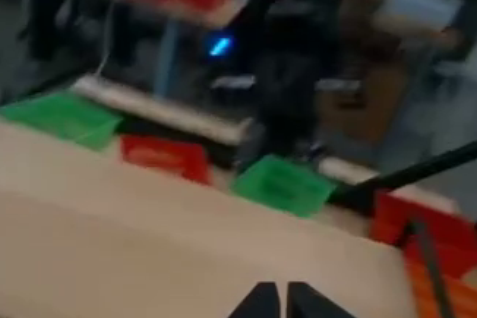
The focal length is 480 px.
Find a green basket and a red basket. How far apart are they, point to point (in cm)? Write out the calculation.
Green basket: pixel (280, 183), depth ~ 73.5 cm
Red basket: pixel (173, 156), depth ~ 69.0 cm
Offset across the image ~ 16.3 cm
Depth offset = 73.5 - 69.0 = 4.5 cm
Total distance = sqrt(offset across the image**2 + depth offset**2) = sqrt(16.3**2 + 4.5**2) = 16.9 cm
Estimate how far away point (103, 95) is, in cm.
84.0
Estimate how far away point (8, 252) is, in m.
0.274
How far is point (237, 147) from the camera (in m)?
0.808
